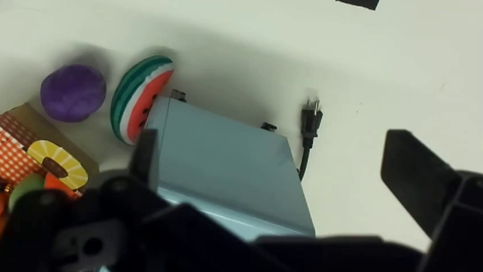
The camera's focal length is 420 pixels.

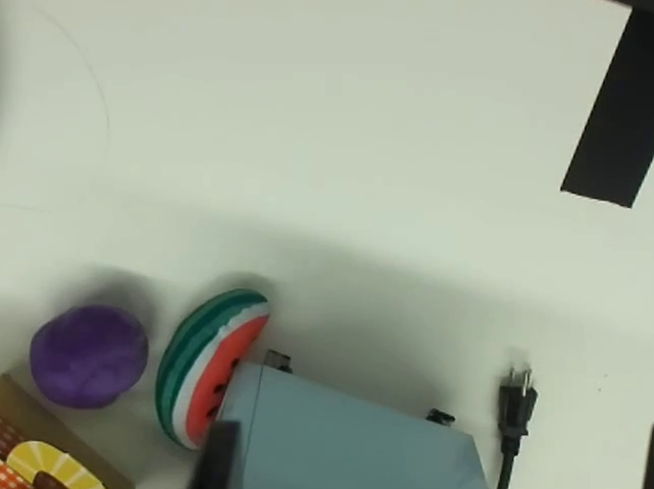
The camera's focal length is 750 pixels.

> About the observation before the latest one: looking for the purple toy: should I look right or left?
Left.
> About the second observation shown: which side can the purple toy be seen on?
Left.
